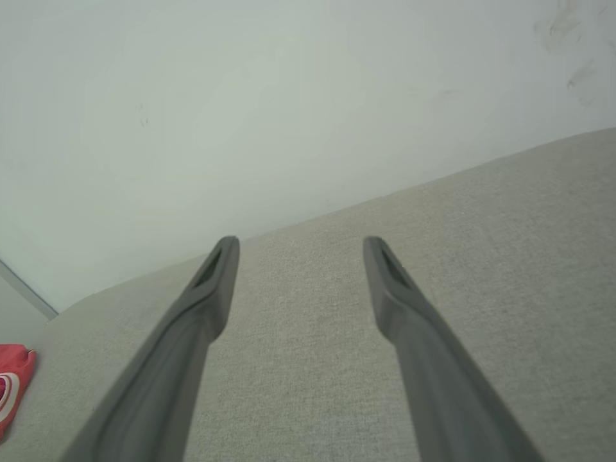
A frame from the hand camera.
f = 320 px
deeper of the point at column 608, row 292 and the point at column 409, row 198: The point at column 409, row 198.
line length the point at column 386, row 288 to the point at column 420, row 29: 554 mm.
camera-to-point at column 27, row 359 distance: 483 mm.
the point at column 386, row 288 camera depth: 86 mm.
